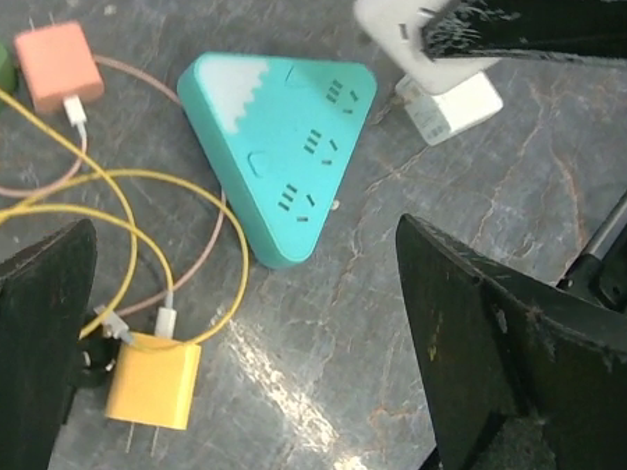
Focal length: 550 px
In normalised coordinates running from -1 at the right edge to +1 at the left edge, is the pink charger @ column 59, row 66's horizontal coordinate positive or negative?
positive
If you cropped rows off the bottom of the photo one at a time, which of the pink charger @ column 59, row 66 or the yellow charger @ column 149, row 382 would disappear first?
the yellow charger
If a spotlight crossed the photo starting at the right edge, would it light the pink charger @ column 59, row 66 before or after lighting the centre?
after
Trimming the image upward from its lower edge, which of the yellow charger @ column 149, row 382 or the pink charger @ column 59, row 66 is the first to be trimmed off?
the yellow charger
